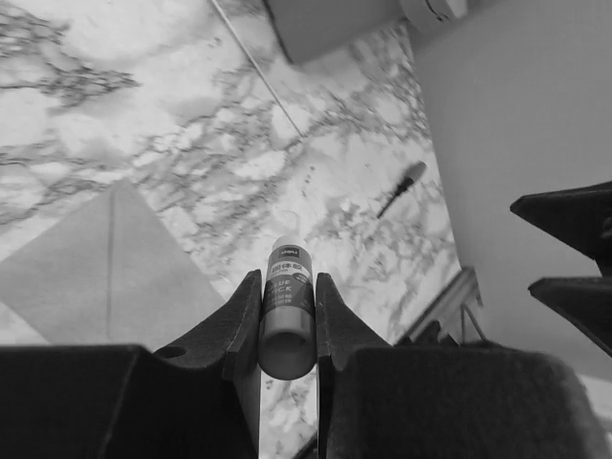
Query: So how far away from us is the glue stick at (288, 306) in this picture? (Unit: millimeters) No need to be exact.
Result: 108 mm
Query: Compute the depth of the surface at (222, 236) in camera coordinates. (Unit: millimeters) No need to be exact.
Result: 344 mm
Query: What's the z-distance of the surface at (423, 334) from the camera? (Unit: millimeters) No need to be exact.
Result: 609 mm
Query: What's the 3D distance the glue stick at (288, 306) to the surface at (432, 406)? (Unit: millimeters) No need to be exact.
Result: 79 mm
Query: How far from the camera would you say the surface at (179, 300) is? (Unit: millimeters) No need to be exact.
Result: 304 mm
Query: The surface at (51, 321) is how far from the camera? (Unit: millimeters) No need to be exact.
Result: 238 mm
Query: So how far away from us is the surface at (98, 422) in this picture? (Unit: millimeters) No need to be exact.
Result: 30 mm
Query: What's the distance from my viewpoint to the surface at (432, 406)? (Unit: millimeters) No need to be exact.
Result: 30 mm
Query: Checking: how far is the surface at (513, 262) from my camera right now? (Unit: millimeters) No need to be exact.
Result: 739 mm
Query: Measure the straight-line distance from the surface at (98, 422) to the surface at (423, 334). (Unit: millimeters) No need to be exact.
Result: 631 mm
